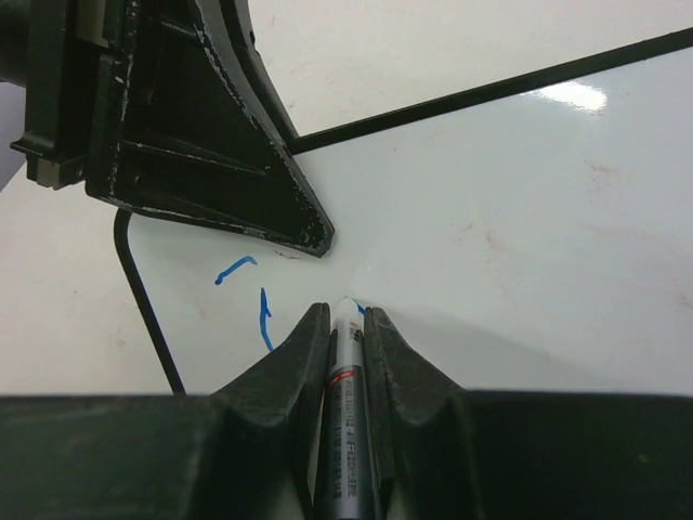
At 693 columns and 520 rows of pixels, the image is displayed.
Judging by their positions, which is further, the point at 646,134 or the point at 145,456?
the point at 646,134

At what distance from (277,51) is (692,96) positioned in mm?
443

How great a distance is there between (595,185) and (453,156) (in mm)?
49

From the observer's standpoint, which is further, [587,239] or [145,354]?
[145,354]

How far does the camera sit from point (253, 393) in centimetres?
7.9

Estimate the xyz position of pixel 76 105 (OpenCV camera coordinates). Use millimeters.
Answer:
(-84, -48, 147)

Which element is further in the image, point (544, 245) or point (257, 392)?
point (544, 245)

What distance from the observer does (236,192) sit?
6.72 inches

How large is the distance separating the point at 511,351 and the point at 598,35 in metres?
0.361

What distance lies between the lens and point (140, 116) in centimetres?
15.6

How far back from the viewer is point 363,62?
0.468m

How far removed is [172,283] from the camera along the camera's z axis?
202mm

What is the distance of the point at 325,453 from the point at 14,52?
0.155 meters

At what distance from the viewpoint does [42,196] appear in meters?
0.529

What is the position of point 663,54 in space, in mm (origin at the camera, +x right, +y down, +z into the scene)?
(102, -66, 148)

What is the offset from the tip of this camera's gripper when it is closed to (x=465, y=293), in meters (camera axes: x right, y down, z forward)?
(0.044, -0.006, 0.026)

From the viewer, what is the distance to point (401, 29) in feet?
1.542

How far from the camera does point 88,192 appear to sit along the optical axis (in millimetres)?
161

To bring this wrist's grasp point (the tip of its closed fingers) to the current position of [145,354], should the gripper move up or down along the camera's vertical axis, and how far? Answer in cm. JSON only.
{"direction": "down", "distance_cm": 6.4}

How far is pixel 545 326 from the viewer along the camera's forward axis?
170mm

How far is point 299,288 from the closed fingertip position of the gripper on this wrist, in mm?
45

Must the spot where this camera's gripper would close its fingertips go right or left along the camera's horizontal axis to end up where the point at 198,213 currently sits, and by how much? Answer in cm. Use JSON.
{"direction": "left", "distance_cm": 5.4}

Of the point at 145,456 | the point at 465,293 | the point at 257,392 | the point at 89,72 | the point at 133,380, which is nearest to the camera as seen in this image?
the point at 145,456

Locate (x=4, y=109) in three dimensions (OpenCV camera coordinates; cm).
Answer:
(-41.0, -18.0, 56.5)

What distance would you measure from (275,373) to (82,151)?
114mm

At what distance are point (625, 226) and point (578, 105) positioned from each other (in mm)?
44

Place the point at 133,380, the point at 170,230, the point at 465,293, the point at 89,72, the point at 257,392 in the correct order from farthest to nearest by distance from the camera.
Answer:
1. the point at 133,380
2. the point at 170,230
3. the point at 465,293
4. the point at 89,72
5. the point at 257,392
